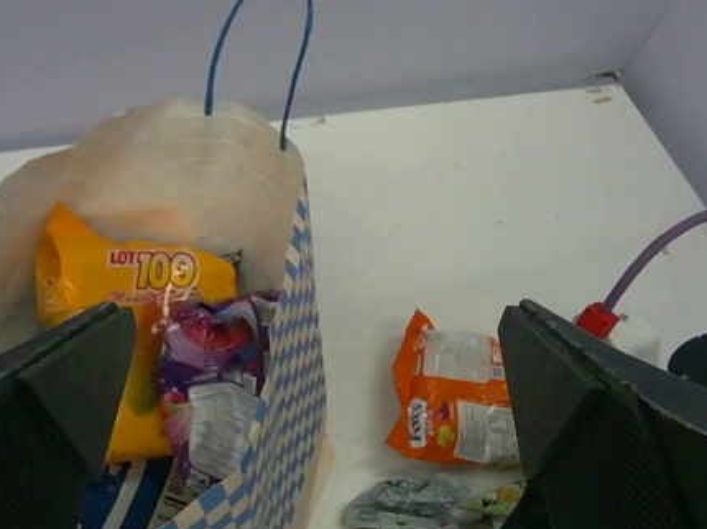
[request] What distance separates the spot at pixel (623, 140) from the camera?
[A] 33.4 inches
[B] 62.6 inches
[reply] A
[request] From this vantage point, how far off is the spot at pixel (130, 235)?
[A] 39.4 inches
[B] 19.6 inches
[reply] B
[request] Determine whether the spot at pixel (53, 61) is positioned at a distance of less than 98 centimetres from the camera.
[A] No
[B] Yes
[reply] B
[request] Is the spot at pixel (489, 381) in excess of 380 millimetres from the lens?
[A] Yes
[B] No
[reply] A
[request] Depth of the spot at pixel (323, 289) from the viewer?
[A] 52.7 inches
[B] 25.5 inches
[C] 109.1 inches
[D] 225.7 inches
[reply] B
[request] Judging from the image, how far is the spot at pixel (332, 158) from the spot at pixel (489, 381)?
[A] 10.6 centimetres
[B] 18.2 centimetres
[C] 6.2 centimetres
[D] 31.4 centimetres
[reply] D
